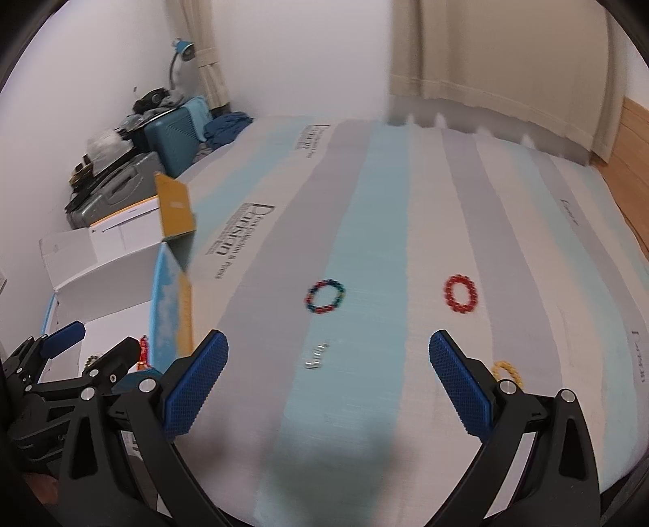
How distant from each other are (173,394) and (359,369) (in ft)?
0.96

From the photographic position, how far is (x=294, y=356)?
1.109 ft

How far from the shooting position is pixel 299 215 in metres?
0.58

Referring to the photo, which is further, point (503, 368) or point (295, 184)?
point (295, 184)

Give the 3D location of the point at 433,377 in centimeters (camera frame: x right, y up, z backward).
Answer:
(13.9, -15.7, -30.0)

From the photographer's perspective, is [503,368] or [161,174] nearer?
[503,368]

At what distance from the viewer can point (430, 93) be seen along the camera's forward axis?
75.2cm

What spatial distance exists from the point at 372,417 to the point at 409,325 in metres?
0.15

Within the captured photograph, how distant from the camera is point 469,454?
0.21m

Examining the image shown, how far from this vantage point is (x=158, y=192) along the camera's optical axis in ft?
1.10

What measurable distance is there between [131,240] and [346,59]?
42.29 inches

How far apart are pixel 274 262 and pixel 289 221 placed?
133mm

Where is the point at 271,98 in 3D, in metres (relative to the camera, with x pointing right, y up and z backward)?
(-0.297, 0.820, -1.017)

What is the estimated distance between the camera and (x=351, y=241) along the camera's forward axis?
1.660 ft

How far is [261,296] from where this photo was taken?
41.4 centimetres

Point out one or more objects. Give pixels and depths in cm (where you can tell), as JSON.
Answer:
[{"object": "bed", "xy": [385, 405], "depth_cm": 28.2}, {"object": "red bead bracelet", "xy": [461, 292]}, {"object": "yellow bead bracelet", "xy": [508, 369]}, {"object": "multicolour bead bracelet", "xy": [325, 296]}]

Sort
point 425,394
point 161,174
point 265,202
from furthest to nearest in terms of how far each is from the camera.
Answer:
point 265,202 → point 161,174 → point 425,394

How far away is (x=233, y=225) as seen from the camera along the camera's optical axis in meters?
0.57
